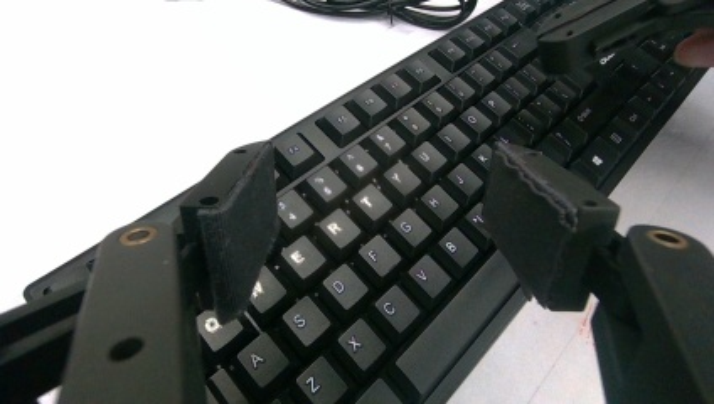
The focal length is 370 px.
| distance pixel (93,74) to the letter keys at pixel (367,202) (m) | 0.17 |
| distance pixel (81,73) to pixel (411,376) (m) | 0.22 |
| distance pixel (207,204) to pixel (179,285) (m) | 0.02 |
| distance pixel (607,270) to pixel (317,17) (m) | 0.23 |
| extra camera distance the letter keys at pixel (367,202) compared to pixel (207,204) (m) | 0.08 |
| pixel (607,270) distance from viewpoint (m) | 0.07 |
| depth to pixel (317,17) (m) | 0.24 |
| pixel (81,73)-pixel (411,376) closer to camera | pixel (411,376) |
